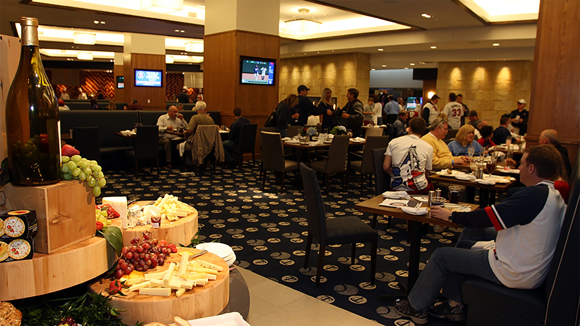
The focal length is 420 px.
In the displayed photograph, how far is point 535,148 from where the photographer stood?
251 centimetres

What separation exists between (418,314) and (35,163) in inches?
97.2

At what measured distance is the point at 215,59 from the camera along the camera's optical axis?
980 centimetres

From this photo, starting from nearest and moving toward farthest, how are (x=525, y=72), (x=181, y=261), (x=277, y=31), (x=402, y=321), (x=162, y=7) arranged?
(x=181, y=261) < (x=402, y=321) < (x=162, y=7) < (x=277, y=31) < (x=525, y=72)

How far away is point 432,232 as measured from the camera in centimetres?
481

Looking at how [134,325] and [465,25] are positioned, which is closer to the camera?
[134,325]

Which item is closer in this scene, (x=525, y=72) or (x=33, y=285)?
(x=33, y=285)

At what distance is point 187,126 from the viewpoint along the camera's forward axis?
8461 millimetres

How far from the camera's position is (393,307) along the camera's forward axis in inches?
119

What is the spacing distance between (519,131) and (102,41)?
629 inches

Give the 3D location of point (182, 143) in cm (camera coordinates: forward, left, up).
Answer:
(812, 210, 38)

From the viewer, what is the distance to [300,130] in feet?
25.5

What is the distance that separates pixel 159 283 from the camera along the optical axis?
1.45 metres

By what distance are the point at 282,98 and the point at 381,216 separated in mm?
14494

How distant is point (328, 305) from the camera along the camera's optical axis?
290cm

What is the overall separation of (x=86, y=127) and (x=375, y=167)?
509 centimetres

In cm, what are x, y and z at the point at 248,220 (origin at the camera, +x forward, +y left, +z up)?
(510, 51, -70)

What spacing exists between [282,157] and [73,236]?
497 cm

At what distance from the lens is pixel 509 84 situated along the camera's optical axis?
1491cm

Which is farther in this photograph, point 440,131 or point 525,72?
point 525,72

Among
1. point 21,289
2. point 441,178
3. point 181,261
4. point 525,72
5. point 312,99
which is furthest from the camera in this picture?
point 312,99

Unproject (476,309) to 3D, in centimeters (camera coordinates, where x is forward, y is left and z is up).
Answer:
(249, -112, -88)

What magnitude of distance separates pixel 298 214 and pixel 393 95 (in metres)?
24.0
